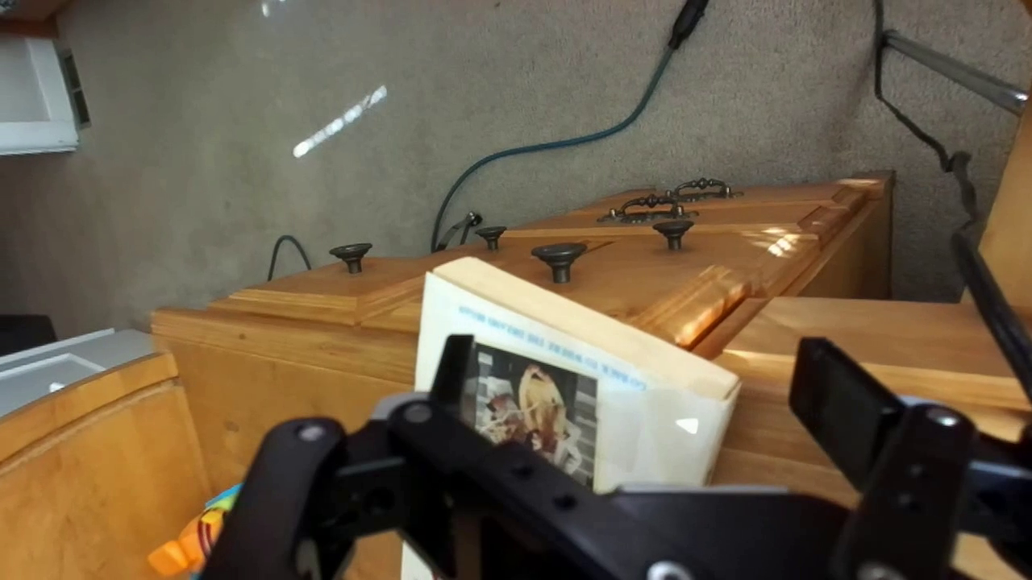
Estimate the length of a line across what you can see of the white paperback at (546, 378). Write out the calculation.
True span ≈ 10.3 cm
Edge pixels: (421, 324), (716, 453)
Span in pixels = √((716 − 421)² + (453 − 324)²) = 322 px
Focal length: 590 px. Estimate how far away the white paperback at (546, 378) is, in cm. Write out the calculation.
Distance from the camera = focal length × true span / span in pixels = 590 × 10.3 / 322 = 18.9 cm
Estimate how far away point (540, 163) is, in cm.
110.7
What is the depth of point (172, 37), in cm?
181.3
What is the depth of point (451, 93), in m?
1.20
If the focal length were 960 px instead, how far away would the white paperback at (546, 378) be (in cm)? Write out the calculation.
Distance from the camera = focal length × true span / span in pixels = 960 × 10.3 / 322 = 30.7 cm
